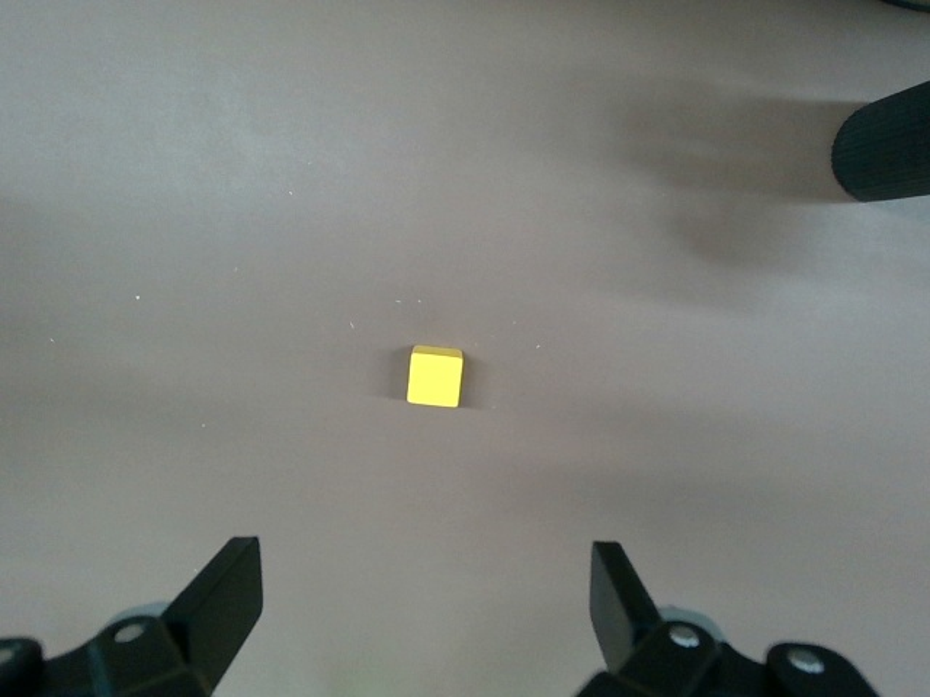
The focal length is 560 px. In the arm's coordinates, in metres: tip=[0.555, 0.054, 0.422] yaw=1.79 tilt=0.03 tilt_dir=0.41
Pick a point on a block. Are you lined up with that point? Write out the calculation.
Block: pixel (436, 378)
Where the gripper would land: (451, 353)
Error right in the picture ≈ -0.015 m
Error up in the picture ≈ -0.022 m
Picture right, in the arm's axes = (cos(yaw), sin(yaw)) = (cos(1.79), sin(1.79)) = (-0.217, 0.976)
Picture up, in the arm's axes = (-sin(yaw), cos(yaw)) = (-0.976, -0.217)
Move = error right * picture right + error up * picture up = -0.015 * (-0.217, 0.976) + (-0.022) * (-0.976, -0.217) = (0.025, -0.010) m
New position = tip + move = (0.555, 0.054) + (0.025, -0.010) = (0.580, 0.044) m
Distance to move = sqrt(0.025^2 + (-0.010)^2) = 0.027 m
Lined up (within 0.02 m)? 0.027 >= 0.02, so no
